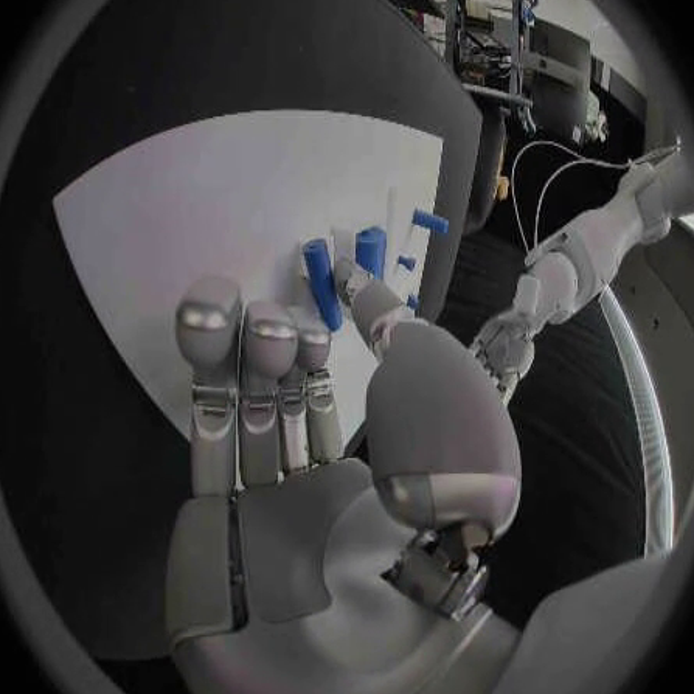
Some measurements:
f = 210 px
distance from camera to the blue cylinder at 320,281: 0.13 m
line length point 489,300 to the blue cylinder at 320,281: 1.68 m
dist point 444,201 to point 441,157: 0.09 m
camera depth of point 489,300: 1.36 m
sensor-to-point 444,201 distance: 0.33 m
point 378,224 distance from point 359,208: 0.03 m
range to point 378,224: 0.18 m
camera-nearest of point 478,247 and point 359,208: Point 359,208
